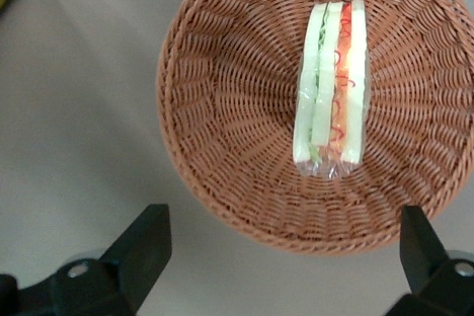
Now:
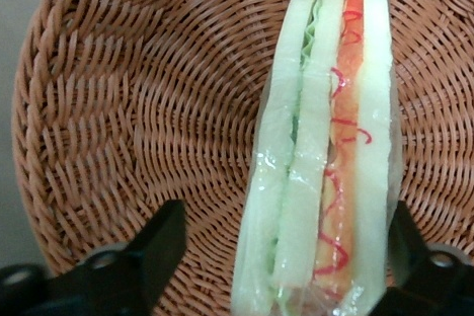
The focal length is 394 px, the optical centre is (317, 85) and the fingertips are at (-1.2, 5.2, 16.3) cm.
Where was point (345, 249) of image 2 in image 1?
[342, 131]
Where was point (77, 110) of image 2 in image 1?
[187, 79]
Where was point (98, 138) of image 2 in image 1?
[197, 96]
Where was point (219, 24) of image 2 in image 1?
[267, 27]
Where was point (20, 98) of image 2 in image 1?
[161, 70]
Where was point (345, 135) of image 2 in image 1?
[342, 83]
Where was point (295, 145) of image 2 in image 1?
[318, 87]
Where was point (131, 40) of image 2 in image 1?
[215, 37]
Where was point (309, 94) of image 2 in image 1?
[324, 64]
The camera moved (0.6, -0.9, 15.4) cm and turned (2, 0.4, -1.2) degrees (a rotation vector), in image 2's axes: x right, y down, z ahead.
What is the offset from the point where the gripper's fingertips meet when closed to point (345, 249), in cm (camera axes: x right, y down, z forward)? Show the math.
Same point in image 1: (342, 131)
Lens distortion: small
With the camera's turn undone = (342, 131) rotated by (-2, -0.4, 1.2) degrees = (338, 145)
Shift in y = 145 − 249 = -104 px
Pixels from centre = 145 − 85 = 60 px
Depth = (focal length × move down − pixels from centre × move ahead) ÷ shift = (394 × (-0.9) − 60 × 15.4) ÷ (-104) = (-354.6 − 924) ÷ (-104) = -1278.6 ÷ (-104) = 12.3 cm
Right of the camera = (x − centre x) × depth ÷ focal length = (345 − 317) × 12.3 ÷ 394 = 0.9 cm
Down from the camera = (y − centre y) × depth ÷ focal length = (249 − 85) × 12.3 ÷ 394 = 5.1 cm
From the fingertips = (right, down, depth) − fingertips = (0.9, 5.1, 12.3) − (-1.2, 5.2, 16.3) = (2.1, -0.1, -4.0) cm
Between the fingers? maybe
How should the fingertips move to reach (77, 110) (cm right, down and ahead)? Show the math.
Same point in image 1: (187, 79)
Lens distortion: small
With the camera's turn undone = (187, 79) rotated by (-2, -0.4, 1.2) degrees = (184, 90)
Shift in x = 184 − 77 = 107 px
Pixels from centre = 184 − 317 = -133 px
Depth = (focal length × move right − pixels from centre × move ahead) ÷ shift = (394 × 0.6 − (-133) × 15.4) ÷ 107 = (236.4 − (-2048.2)) ÷ 107 = 2284.6 ÷ 107 = 21.4 cm
Right of the camera ≈ -13.2 cm
Down from the camera ≈ 1.4 cm
From the fingertips = (right, down, depth) − fingertips = (-13.2, 1.4, 21.4) − (-1.2, 5.2, 16.3) = (-12.0, -3.8, 5.1) cm
Between the fingers? no
